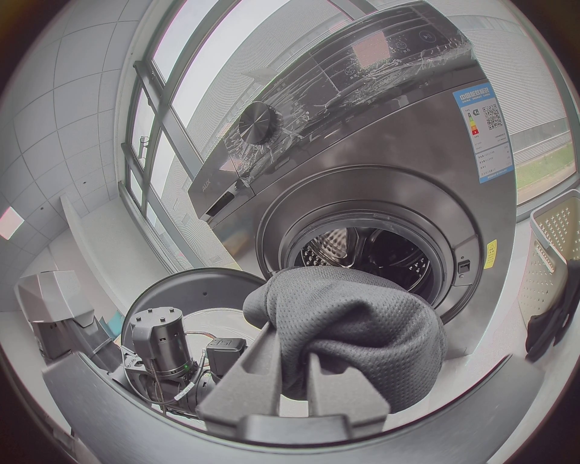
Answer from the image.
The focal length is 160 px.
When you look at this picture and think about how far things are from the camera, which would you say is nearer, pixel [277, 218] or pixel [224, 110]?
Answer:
pixel [277, 218]
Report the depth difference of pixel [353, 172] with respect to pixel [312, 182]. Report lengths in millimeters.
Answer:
-31 mm
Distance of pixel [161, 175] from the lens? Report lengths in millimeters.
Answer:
1598 mm
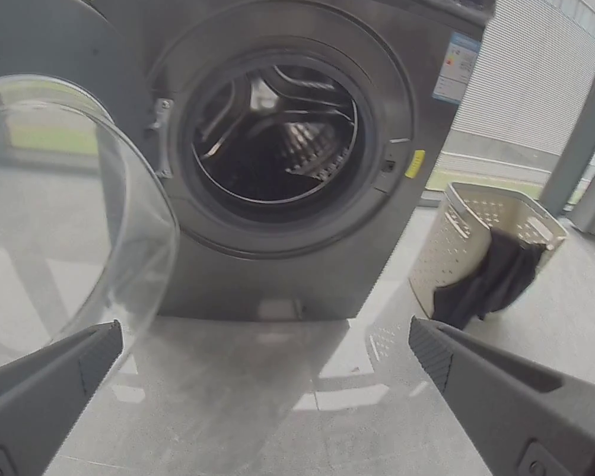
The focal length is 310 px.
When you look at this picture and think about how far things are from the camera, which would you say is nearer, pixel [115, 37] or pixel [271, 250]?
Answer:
pixel [115, 37]
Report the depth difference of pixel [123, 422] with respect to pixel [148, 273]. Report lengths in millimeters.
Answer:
172 mm
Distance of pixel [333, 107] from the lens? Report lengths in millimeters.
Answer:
480 mm
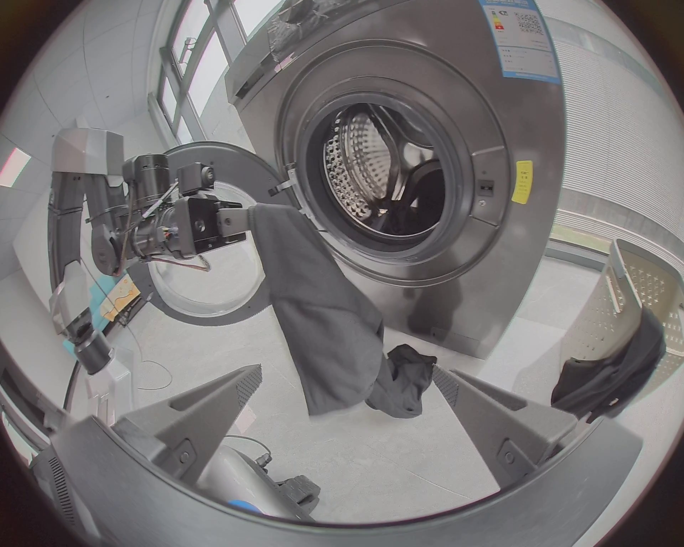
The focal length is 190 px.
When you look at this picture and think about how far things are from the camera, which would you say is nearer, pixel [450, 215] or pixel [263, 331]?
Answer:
pixel [450, 215]
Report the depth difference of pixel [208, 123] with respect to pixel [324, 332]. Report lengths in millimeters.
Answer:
1234 mm
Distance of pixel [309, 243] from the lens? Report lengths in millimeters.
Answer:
180 mm
